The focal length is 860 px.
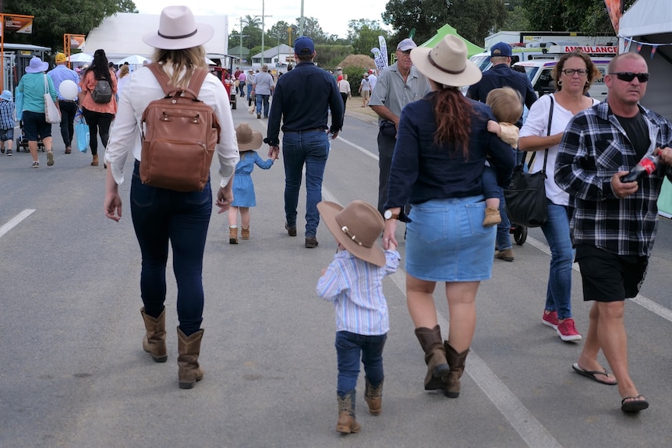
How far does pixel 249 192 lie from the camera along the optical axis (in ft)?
27.9

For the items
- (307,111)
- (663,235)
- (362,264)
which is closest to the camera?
(362,264)

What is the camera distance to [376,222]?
4031mm

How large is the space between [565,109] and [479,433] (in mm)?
2424

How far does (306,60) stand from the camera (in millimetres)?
8359

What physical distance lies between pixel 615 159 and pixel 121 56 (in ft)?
173

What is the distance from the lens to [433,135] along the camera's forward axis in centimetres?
438

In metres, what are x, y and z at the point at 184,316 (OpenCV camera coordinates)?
(-0.83, 0.51, 4.68)

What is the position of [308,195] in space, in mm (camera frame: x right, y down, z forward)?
(-275, -279, 8508)

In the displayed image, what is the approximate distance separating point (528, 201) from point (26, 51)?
3086 centimetres

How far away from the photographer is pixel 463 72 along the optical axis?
448 cm

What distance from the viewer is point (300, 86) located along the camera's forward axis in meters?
8.23

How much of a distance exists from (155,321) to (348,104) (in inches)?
1508

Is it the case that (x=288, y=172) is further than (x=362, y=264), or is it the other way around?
(x=288, y=172)

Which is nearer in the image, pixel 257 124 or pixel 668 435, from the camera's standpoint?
pixel 668 435

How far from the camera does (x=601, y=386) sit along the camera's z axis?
4.88 meters

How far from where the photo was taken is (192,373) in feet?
15.4

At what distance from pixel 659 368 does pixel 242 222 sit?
15.4ft

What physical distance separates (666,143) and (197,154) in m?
2.40

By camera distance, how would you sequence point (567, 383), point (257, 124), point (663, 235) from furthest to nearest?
point (257, 124) > point (663, 235) > point (567, 383)

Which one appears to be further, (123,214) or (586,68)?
(123,214)

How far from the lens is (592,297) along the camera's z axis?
4.52 metres

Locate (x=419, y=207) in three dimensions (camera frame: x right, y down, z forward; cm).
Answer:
(45, -9, 455)
